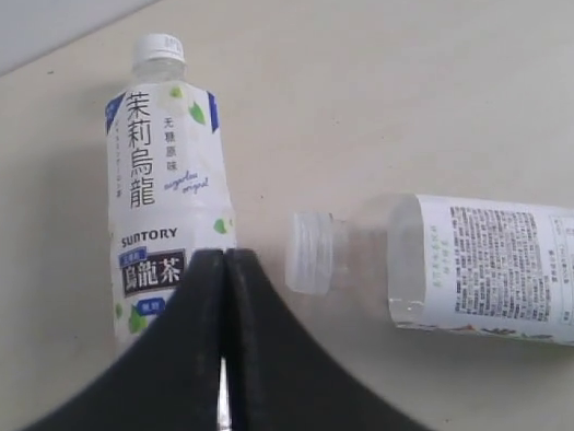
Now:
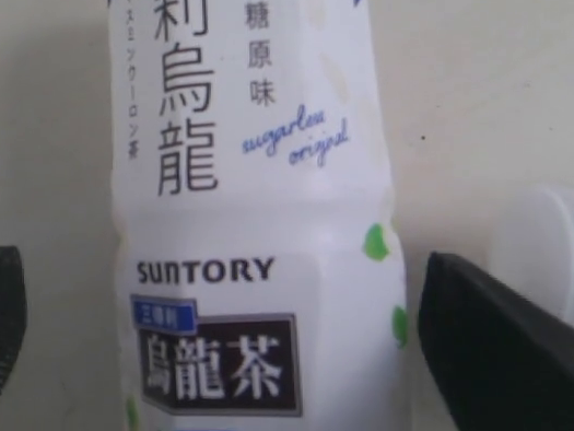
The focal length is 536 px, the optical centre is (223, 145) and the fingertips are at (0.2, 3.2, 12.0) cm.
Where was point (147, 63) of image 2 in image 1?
[125, 158]
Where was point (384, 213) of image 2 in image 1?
[225, 216]
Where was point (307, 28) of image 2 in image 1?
[190, 142]
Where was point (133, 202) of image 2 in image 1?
[119, 215]
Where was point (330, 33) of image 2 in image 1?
[200, 143]
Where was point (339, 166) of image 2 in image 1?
[203, 194]
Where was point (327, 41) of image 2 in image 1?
[199, 146]
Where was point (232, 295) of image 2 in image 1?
[160, 243]
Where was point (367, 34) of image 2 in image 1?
[219, 145]
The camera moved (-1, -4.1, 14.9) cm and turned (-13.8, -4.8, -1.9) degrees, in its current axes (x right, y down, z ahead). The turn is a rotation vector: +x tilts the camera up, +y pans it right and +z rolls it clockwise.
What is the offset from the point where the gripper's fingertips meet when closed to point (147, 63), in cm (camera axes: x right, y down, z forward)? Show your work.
Same point in image 1: (125, 158)
Lens distortion: small
Corrected for the turn = (125, 158) rotated by (13.8, 4.8, 1.9) degrees = (171, 25)
Disparity in y = 25 − 63 = -38 px
Pixels from centre = 25 − 145 = -120 px
Depth = (focal length × move down − pixels from centre × move ahead) ÷ disparity = (536 × (-4.1) − (-120) × 14.9) ÷ (-38) = (-2197.6 − (-1788)) ÷ (-38) = -409.6 ÷ (-38) = 10.8 cm
Right of the camera = (x − centre x) × depth ÷ focal length = (147 − 223) × 10.8 ÷ 536 = -1.5 cm
Down from the camera = (y − centre y) × depth ÷ focal length = (63 − 145) × 10.8 ÷ 536 = -1.7 cm
Offset = (right, down, depth) − fingertips = (-1.5, -1.7, 10.8) − (0.2, 3.2, 12.0) = (-1.7, -4.9, -1.2) cm
Between the fingers? no
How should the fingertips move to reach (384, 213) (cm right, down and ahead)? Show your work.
Same point in image 1: (225, 216)
Lens distortion: small
Corrected for the turn = (225, 216) rotated by (13.8, 4.8, 1.9) degrees = (270, 87)
Disparity in y = 87 − 213 = -126 px
Pixels from centre = 87 − 145 = -58 px
Depth = (focal length × move down − pixels from centre × move ahead) ÷ disparity = (536 × (-4.1) − (-58) × 14.9) ÷ (-126) = (-2197.6 − (-864.2)) ÷ (-126) = -1333.4 ÷ (-126) = 10.6 cm
Right of the camera = (x − centre x) × depth ÷ focal length = (384 − 223) × 10.6 ÷ 536 = 3.2 cm
Down from the camera = (y − centre y) × depth ÷ focal length = (213 − 145) × 10.6 ÷ 536 = 1.3 cm
Offset = (right, down, depth) − fingertips = (3.2, 1.3, 10.6) − (0.2, 3.2, 12.0) = (3.0, -1.9, -1.4) cm
Between the fingers? no
